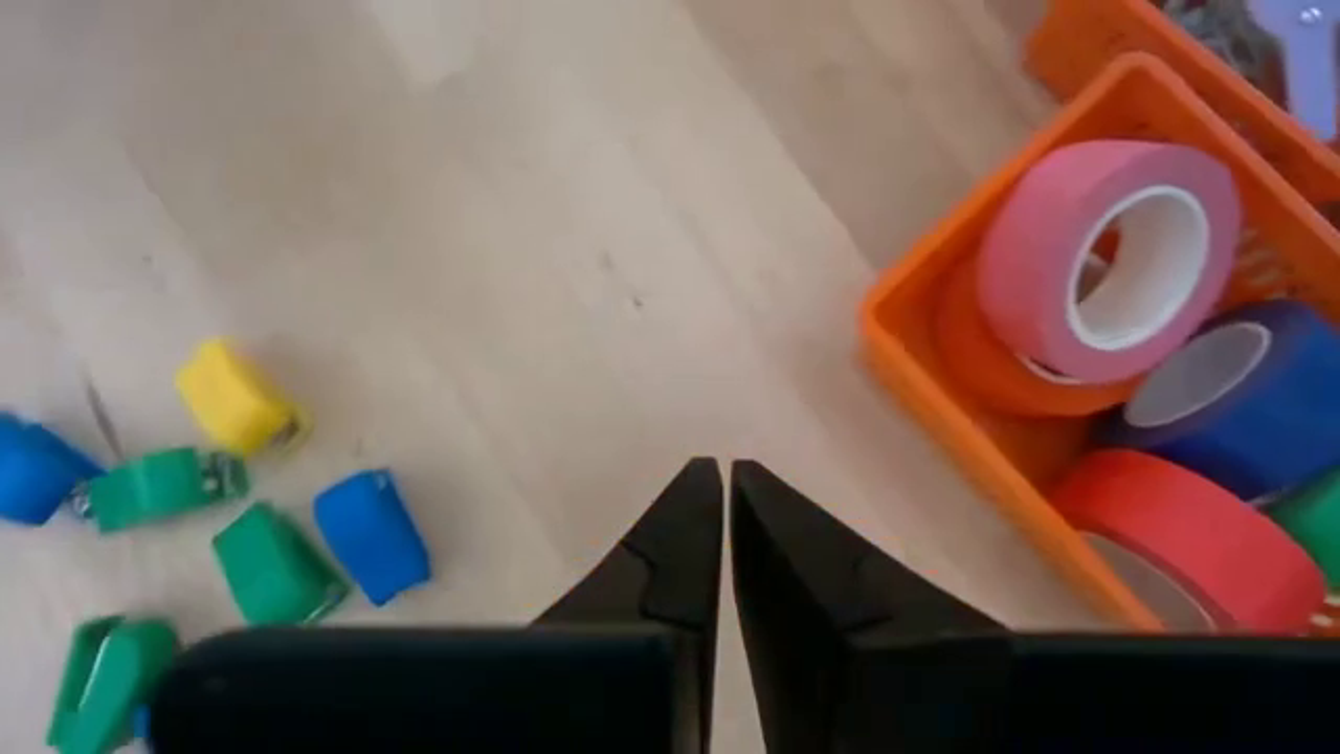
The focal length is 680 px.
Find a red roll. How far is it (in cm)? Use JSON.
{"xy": [1127, 499], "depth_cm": 17.7}
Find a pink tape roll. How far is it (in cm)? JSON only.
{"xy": [1152, 189], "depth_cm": 16.5}
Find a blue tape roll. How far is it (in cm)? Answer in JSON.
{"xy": [1230, 411], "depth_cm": 17.5}
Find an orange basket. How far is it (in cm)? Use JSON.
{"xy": [1137, 103], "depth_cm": 18.7}
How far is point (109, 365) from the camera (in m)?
0.220
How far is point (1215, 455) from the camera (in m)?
0.177
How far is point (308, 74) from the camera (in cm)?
23.3
